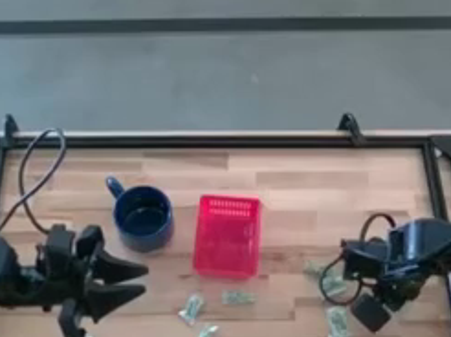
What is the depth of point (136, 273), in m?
0.802
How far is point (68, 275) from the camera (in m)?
0.767
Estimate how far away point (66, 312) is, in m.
0.709
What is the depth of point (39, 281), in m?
0.767
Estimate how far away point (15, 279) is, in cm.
74.9
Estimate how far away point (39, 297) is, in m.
0.776
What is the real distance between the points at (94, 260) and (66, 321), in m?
0.121
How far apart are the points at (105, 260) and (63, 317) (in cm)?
11.7
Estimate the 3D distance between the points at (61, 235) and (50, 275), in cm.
5.5
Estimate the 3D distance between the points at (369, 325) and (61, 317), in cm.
51.1
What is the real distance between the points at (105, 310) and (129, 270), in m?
0.064
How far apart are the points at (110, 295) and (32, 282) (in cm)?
10.5
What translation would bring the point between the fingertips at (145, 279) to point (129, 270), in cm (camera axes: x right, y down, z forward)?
-2.4, -1.1, 1.4
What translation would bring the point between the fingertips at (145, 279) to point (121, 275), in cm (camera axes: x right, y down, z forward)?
-3.5, -0.3, 2.4
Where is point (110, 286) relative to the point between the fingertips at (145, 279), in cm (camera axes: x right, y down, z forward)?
-4.4, 0.8, -2.2
